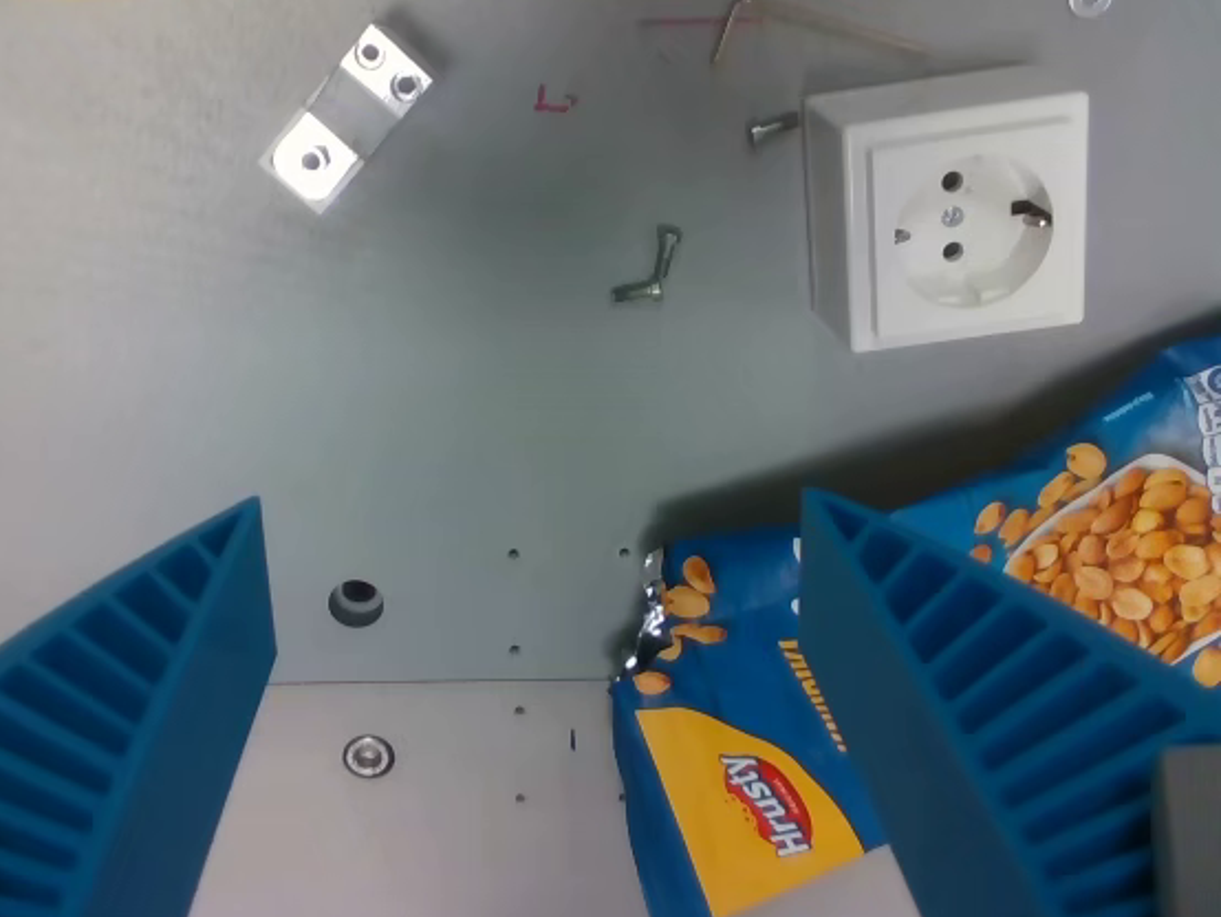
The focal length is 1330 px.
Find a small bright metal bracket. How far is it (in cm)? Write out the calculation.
Pixel: (349, 115)
Opposite edges: (314, 92), (380, 145)
Apparent span = √((380 − 314)² + (145 − 92)²) = 85 px
Real span ≈ 2.2 cm
Depth = focal length × real span ÷ apparent span = 1330 × 2.2 ÷ 85 = 34.4 cm
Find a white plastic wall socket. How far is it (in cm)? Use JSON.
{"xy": [957, 219], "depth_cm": 35.9}
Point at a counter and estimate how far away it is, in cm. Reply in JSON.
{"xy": [472, 395], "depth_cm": 41.1}
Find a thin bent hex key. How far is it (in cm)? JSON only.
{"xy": [856, 31], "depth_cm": 37.0}
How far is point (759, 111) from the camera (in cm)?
37.8
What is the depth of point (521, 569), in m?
0.43
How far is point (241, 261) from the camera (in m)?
0.40
